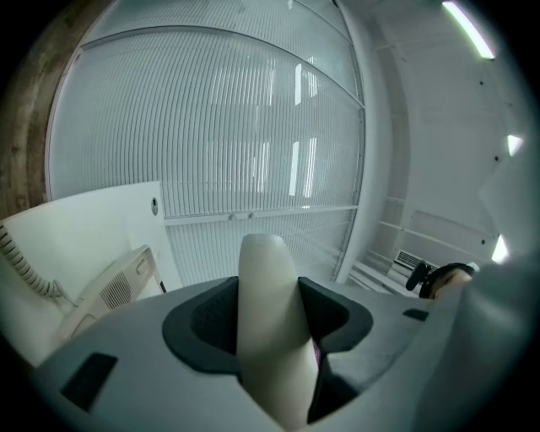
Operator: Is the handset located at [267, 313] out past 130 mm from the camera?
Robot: no
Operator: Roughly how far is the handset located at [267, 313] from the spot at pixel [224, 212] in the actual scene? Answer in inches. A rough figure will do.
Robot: approximately 23 in
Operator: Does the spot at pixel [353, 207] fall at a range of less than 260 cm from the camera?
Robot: yes
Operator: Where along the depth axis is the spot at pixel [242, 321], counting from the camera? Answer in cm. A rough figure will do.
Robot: approximately 8 cm
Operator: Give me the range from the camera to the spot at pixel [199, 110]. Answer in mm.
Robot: approximately 425 mm
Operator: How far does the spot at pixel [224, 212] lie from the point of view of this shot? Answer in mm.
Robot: approximately 615 mm
